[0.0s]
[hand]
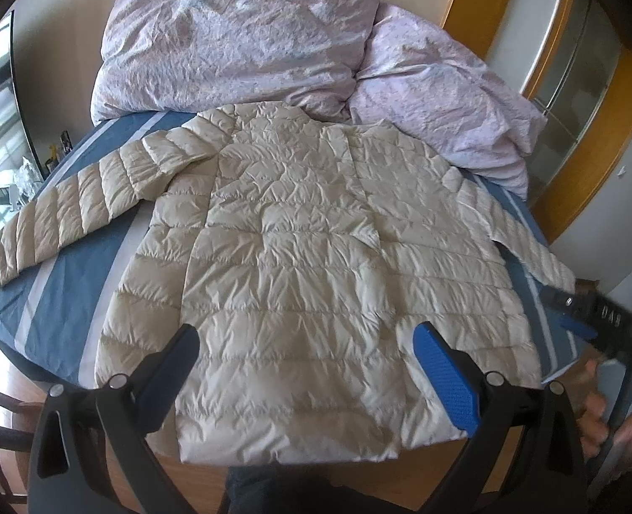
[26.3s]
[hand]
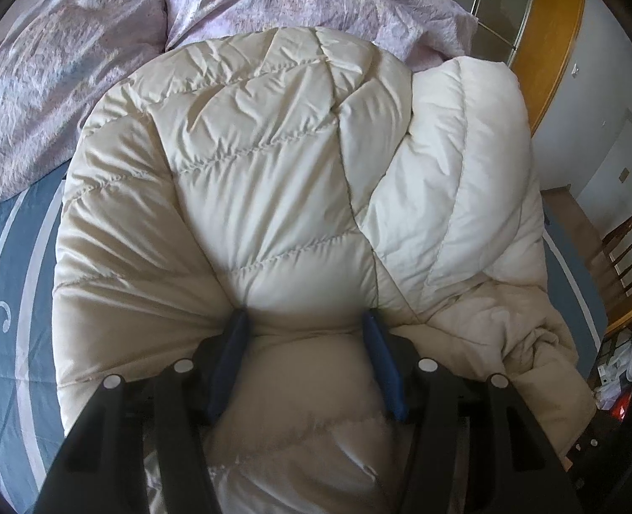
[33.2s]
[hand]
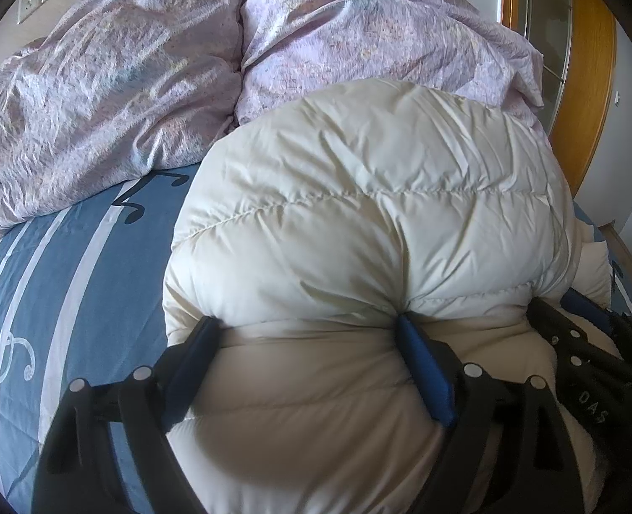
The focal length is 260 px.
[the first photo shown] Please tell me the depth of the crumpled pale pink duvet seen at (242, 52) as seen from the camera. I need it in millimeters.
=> approximately 383 mm
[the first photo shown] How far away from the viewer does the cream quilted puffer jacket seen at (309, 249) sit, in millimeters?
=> approximately 267 mm
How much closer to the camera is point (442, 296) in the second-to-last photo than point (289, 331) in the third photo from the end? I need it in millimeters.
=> 98 mm
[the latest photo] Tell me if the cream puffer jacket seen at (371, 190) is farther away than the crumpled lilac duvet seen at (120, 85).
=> no
